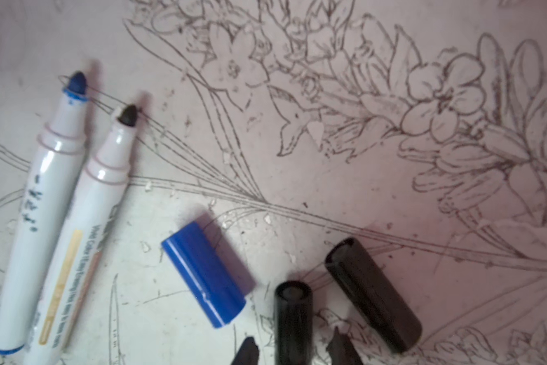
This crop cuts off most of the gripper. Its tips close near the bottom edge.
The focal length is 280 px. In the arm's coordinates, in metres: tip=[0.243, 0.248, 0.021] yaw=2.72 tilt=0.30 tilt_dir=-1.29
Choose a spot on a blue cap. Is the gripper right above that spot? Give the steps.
Blue cap: at (190, 250)
Going straight down, the gripper lands at: (290, 353)
Error right in the image ~ -0.035 m
Error up in the image ~ 0.031 m
Image right, in the arm's axes = (cos(yaw), sin(yaw)) = (cos(2.72), sin(2.72)) = (-0.912, 0.409)
Image up, in the arm's axes = (-sin(yaw), cos(yaw)) = (-0.409, -0.912)
Move = error right * image right + error up * image up = -0.035 * (-0.912, 0.409) + 0.031 * (-0.409, -0.912) = (0.019, -0.043) m
Goal = tip + move = (0.243, 0.248) + (0.019, -0.043) = (0.262, 0.205) m
Length of the move = sqrt(0.019**2 + (-0.043)**2) = 0.047 m
Lined up (within 0.02 m)? 0.047 >= 0.02, so no
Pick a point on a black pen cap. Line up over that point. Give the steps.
Black pen cap: at (352, 266)
Going straight down, the gripper lands at: (290, 353)
Error right in the image ~ 0.019 m
Error up in the image ~ 0.031 m
Image right, in the arm's axes = (cos(yaw), sin(yaw)) = (cos(2.72), sin(2.72)) = (-0.912, 0.409)
Image up, in the arm's axes = (-sin(yaw), cos(yaw)) = (-0.409, -0.912)
Move = error right * image right + error up * image up = 0.019 * (-0.912, 0.409) + 0.031 * (-0.409, -0.912) = (-0.030, -0.021) m
Goal = tip + move = (0.243, 0.248) + (-0.030, -0.021) = (0.213, 0.227) m
Length of the move = sqrt((-0.030)**2 + (-0.021)**2) = 0.037 m
Lined up to begin with (within 0.02 m)? 0.037 >= 0.02, so no
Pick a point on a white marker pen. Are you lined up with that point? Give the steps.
White marker pen: at (58, 160)
Going straight down, the gripper lands at: (290, 353)
Error right in the image ~ -0.078 m
Error up in the image ~ 0.059 m
Image right, in the arm's axes = (cos(yaw), sin(yaw)) = (cos(2.72), sin(2.72)) = (-0.912, 0.409)
Image up, in the arm's axes = (-sin(yaw), cos(yaw)) = (-0.409, -0.912)
Move = error right * image right + error up * image up = -0.078 * (-0.912, 0.409) + 0.059 * (-0.409, -0.912) = (0.047, -0.086) m
Goal = tip + move = (0.243, 0.248) + (0.047, -0.086) = (0.290, 0.162) m
Length of the move = sqrt(0.047**2 + (-0.086)**2) = 0.098 m
Lined up (within 0.02 m)? 0.098 >= 0.02, so no
